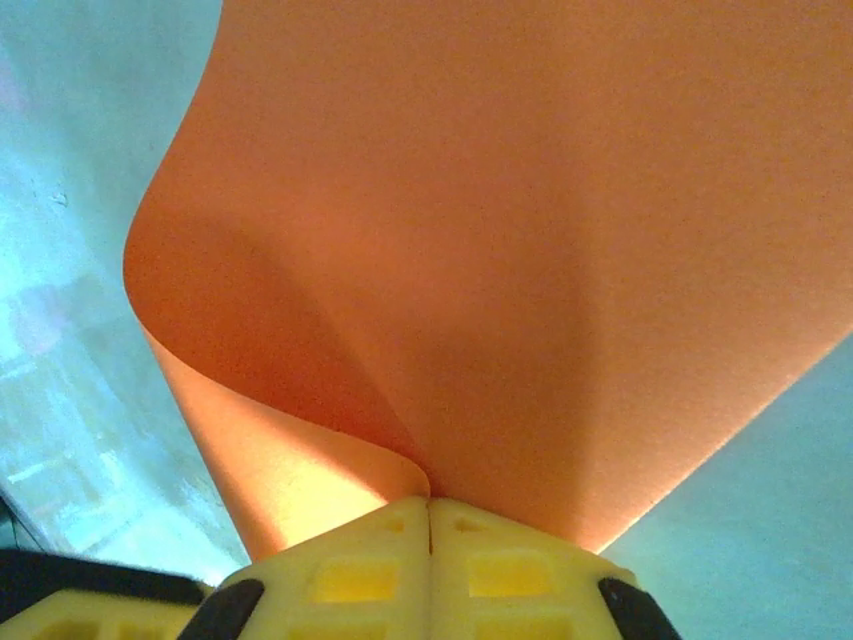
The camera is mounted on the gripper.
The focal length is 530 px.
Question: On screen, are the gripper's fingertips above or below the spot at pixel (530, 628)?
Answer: Above.

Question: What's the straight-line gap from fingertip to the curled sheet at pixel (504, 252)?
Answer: 5.2 cm.

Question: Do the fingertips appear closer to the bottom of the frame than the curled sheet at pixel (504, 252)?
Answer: Yes.

